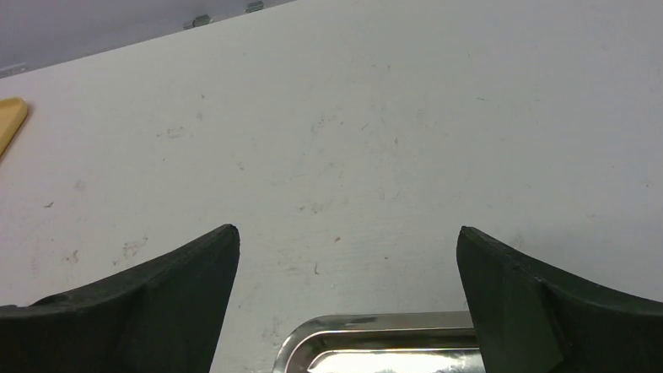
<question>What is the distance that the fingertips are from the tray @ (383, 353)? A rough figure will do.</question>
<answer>Something like 5 inches.</answer>
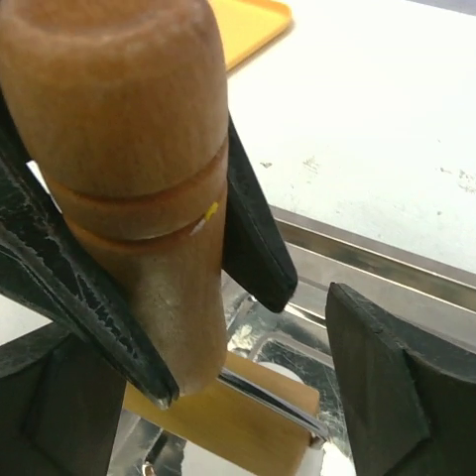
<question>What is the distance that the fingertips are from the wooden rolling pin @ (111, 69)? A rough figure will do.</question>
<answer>Something like 4 inches.</answer>
